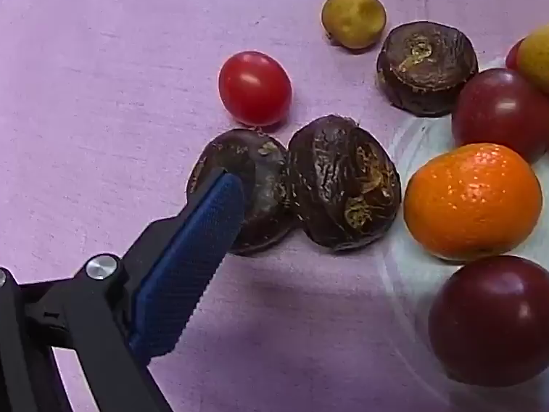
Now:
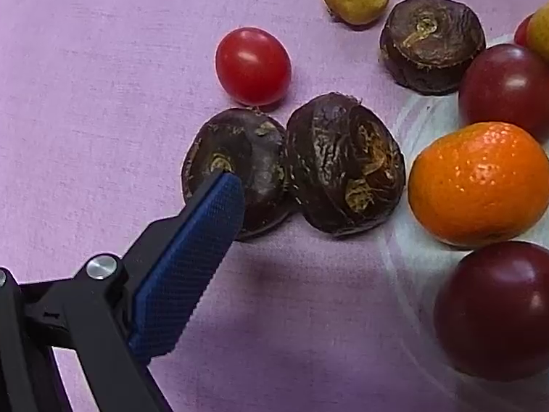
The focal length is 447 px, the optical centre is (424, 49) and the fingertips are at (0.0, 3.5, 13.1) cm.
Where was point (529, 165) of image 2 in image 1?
[518, 184]
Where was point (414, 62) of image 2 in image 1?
[409, 85]
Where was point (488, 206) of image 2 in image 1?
[479, 222]
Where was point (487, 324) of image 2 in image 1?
[479, 333]
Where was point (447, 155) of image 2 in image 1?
[440, 174]
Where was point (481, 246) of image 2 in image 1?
[472, 260]
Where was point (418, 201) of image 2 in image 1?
[414, 218]
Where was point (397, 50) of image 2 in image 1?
[393, 74]
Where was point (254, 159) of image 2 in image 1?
[257, 177]
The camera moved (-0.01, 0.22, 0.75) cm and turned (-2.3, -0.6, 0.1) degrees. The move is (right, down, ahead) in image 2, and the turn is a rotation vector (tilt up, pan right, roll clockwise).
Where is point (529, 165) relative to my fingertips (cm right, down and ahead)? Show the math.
In image 1: (518, 184)
Lens distortion: small
Without the rotation = (518, 184) rotated by (2.3, 0.6, -0.1) degrees = (522, 165)
Disparity in x = 522 - 529 = -7 px, too small to triangulate
Estimated depth ≈ 11.9 cm
Right of the camera ≈ 2.9 cm
Down from the camera ≈ 3.2 cm
From the fingertips = (right, down, depth) - fingertips = (2.9, 3.2, 11.9) - (0.0, 3.5, 13.1) = (2.9, -0.3, -1.2) cm
Is that point where the fingertips would close? maybe
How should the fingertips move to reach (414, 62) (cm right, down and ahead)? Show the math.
In image 1: (409, 85)
Lens distortion: small
Without the rotation = (409, 85) rotated by (2.3, 0.6, -0.1) degrees = (414, 67)
Disparity in y = 67 - 62 = 5 px, too small to triangulate
Estimated depth ≈ 16.7 cm
Right of the camera = (x - centre x) · depth / focal length = (414 - 424) · 16.7 / 447 = -0.4 cm
Down from the camera = (y - centre y) · depth / focal length = (62 - 49) · 16.7 / 447 = 0.5 cm
From the fingertips = (right, down, depth) - fingertips = (-0.4, 0.5, 16.7) - (0.0, 3.5, 13.1) = (-0.4, -3.0, 3.6) cm
Is that point where the fingertips would close? no
